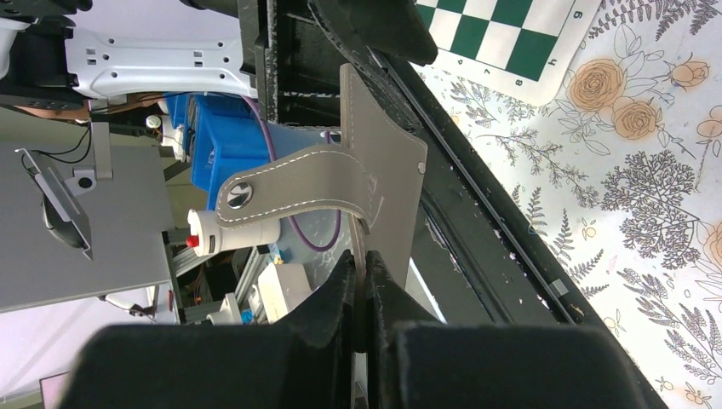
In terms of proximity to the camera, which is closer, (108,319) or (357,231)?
(357,231)

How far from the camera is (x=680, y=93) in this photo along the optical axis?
246mm

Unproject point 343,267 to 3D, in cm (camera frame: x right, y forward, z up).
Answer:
(-0.7, 11.9, -1.9)

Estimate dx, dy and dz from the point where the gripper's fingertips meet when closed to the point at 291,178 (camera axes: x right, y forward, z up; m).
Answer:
(-0.023, -0.029, 0.028)

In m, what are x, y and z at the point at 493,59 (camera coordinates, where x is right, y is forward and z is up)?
(0.124, 0.353, 0.144)

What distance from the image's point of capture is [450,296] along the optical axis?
0.417m

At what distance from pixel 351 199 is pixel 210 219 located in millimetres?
629

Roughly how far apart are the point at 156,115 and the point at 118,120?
0.127 metres

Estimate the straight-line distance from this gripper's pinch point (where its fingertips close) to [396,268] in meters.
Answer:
0.040

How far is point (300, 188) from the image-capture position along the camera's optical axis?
0.392 feet

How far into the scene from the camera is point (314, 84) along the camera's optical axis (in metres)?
0.189

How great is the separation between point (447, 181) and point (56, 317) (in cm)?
286.1

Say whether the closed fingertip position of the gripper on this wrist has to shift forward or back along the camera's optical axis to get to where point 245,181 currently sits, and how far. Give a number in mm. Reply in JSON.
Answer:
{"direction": "back", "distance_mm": 31}

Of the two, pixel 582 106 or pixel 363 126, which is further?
pixel 582 106

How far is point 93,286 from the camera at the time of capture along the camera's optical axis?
202.5cm

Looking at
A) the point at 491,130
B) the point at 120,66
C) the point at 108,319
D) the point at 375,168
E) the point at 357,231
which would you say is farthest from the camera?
the point at 108,319

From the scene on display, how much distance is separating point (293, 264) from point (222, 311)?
437mm

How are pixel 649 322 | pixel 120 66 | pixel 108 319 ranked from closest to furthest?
pixel 649 322
pixel 120 66
pixel 108 319

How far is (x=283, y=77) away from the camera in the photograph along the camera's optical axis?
179 mm

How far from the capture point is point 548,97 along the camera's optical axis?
315mm

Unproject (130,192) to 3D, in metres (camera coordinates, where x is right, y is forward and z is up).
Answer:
(-1.519, 2.373, 0.108)

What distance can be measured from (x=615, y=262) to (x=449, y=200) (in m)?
0.168

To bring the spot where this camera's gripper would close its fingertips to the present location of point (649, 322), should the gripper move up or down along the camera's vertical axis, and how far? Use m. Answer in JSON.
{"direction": "down", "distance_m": 0.066}

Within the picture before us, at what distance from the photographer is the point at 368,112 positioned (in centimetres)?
15.4

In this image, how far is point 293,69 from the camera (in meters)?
0.182

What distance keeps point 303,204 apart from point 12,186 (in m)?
2.805

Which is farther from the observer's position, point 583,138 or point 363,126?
point 583,138
